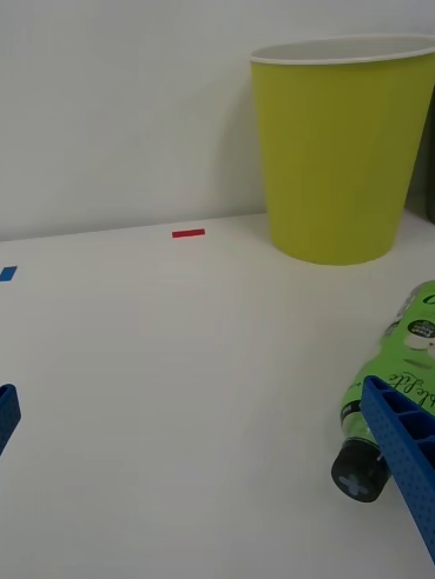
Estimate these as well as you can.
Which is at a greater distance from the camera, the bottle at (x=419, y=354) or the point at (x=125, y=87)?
point at (x=125, y=87)
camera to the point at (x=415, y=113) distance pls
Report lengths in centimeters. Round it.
47
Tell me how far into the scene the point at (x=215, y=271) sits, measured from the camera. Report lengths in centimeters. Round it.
57
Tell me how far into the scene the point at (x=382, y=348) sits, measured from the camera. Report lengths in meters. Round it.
0.35
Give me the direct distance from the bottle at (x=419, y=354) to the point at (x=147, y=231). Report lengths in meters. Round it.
0.44
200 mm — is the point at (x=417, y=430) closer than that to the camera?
yes
